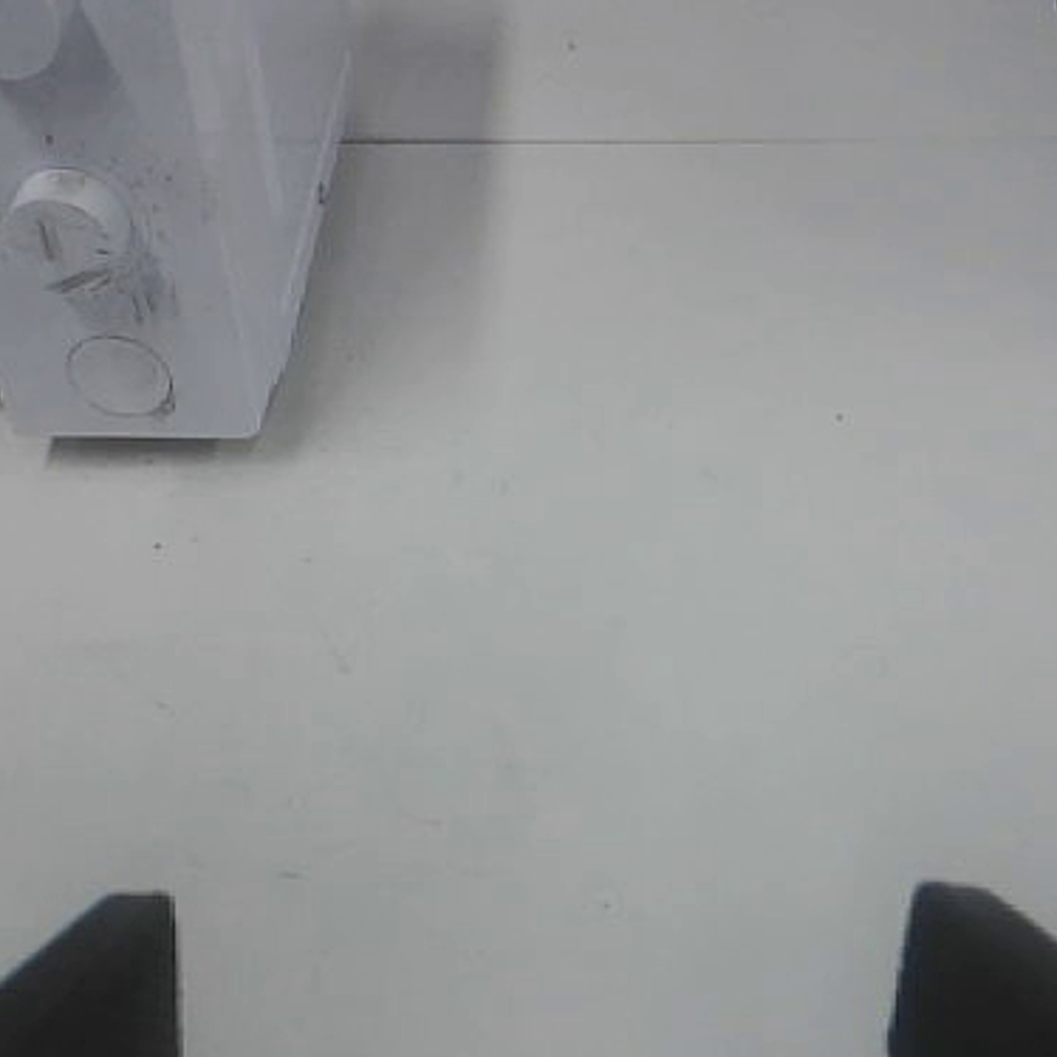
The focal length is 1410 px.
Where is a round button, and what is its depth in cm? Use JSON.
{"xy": [120, 374], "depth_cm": 50.8}
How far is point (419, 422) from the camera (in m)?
0.559
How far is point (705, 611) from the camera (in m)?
0.486
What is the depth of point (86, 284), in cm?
46.5
